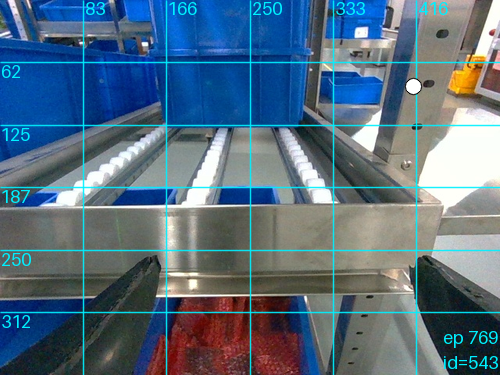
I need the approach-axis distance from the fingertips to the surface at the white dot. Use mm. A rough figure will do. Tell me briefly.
About 279 mm.
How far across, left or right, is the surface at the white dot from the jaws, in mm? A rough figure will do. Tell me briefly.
158 mm to the right, approximately.
